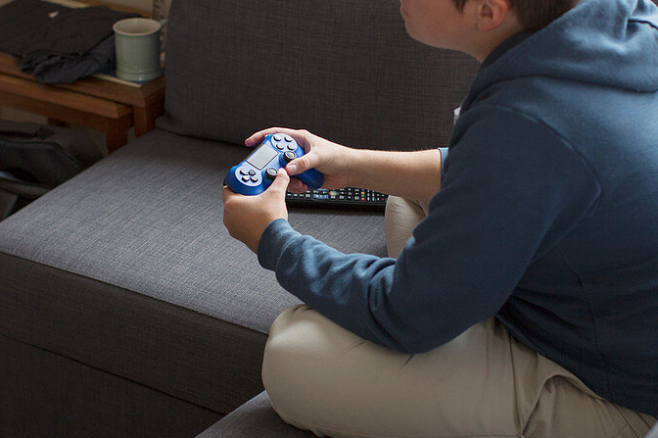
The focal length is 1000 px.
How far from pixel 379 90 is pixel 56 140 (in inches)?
27.8

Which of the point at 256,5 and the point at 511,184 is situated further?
the point at 256,5

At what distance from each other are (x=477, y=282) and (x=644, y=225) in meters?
0.19

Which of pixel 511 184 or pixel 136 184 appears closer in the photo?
pixel 511 184

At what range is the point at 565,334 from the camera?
1200mm

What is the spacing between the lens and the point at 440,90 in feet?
5.86

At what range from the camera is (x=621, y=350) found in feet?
3.82

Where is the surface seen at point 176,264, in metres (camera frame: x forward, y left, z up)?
(1.64, 0.25, -0.07)

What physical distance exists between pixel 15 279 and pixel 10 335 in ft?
0.39

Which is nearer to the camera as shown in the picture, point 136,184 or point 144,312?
point 144,312

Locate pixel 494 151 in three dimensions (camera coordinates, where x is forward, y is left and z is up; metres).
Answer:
(1.02, -0.17, 0.07)

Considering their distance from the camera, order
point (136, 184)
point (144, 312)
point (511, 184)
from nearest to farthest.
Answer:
point (511, 184) → point (144, 312) → point (136, 184)

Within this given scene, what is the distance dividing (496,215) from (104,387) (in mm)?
917

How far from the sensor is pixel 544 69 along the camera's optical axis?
105cm

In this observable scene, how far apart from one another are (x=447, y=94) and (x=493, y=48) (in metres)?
0.63

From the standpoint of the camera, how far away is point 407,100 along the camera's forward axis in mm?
1804

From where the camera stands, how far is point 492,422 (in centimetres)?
119

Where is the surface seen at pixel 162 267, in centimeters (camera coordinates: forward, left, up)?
(163, 27, -8)

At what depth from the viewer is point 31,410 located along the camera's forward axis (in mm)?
1796

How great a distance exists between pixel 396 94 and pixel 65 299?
26.9 inches

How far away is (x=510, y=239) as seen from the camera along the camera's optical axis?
3.38ft

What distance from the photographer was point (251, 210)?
4.27 ft

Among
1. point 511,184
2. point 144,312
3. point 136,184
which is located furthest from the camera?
point 136,184
